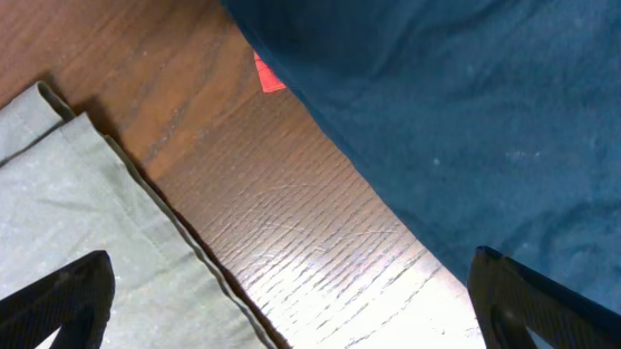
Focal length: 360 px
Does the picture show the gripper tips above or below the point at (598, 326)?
above
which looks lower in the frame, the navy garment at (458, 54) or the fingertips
the fingertips
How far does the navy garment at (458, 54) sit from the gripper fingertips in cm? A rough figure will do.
17 centimetres
